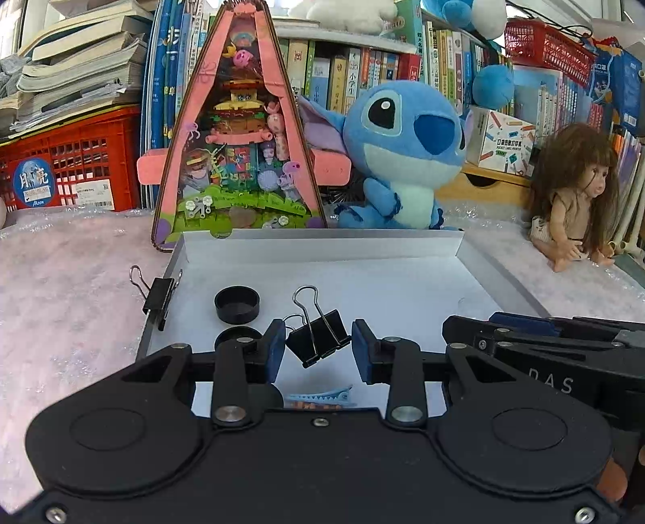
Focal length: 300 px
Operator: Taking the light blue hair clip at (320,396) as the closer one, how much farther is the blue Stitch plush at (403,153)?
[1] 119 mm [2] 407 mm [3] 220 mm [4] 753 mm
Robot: [1]
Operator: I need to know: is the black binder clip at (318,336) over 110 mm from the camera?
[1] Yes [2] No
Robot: [1]
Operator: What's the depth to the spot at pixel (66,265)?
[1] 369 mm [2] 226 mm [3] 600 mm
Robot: [2]
